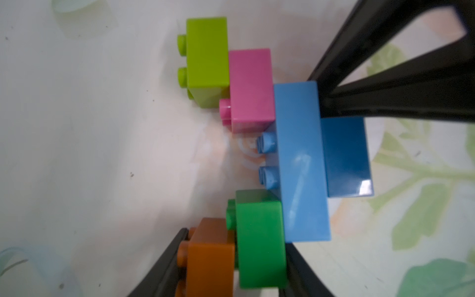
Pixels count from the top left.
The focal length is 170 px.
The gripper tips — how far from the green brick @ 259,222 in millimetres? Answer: 30
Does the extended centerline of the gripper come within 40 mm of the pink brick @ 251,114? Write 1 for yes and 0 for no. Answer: 0
